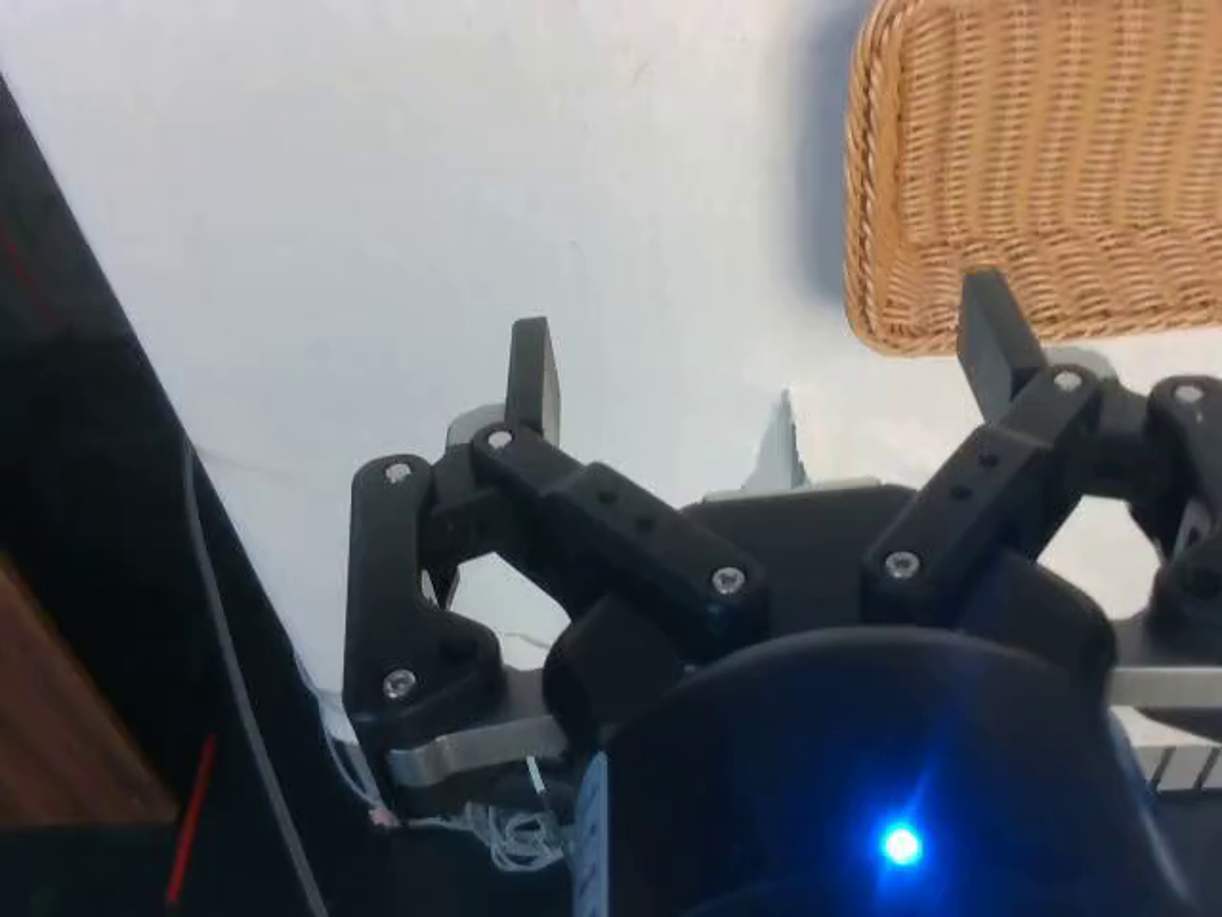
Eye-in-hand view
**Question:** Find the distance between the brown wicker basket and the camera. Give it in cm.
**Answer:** The camera sees the brown wicker basket at a depth of 56.9 centimetres.

